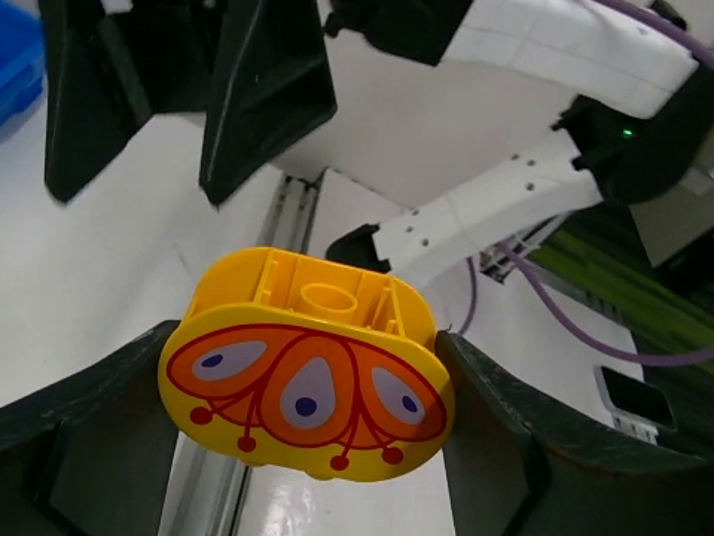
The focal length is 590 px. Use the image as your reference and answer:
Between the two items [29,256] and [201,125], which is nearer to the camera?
[29,256]

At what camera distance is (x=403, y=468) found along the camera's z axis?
0.131 m

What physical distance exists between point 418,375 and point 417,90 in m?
0.678

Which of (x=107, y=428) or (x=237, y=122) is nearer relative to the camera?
(x=107, y=428)

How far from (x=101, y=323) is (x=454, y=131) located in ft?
1.645

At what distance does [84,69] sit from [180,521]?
1.228 ft

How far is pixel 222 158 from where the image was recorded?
202 mm

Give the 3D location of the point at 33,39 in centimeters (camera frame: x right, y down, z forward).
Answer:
(-35.5, -25.0, 62.4)

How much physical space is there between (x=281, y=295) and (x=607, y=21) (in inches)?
13.02

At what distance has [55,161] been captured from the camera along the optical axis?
0.222 metres

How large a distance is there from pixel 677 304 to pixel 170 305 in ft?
11.376

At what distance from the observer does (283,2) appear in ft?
0.723

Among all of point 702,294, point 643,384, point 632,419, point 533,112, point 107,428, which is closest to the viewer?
point 107,428

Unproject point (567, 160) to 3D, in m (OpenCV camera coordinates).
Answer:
(0.168, -0.086, 0.473)

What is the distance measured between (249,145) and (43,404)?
0.472 feet

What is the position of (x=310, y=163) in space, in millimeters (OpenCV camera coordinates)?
(-68, -151, 844)

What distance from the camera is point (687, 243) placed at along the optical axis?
334.5 centimetres

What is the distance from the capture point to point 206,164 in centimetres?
20.0

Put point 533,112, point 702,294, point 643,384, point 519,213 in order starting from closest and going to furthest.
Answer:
point 519,213, point 533,112, point 643,384, point 702,294

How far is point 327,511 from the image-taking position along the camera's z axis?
1.742 feet

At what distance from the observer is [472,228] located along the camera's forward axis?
50.7cm

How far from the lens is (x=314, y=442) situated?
0.414ft

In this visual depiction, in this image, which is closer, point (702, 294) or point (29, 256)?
point (29, 256)
